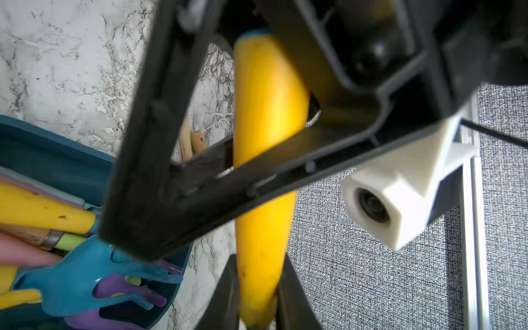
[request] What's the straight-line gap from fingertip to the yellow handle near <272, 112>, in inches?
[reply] 3.1
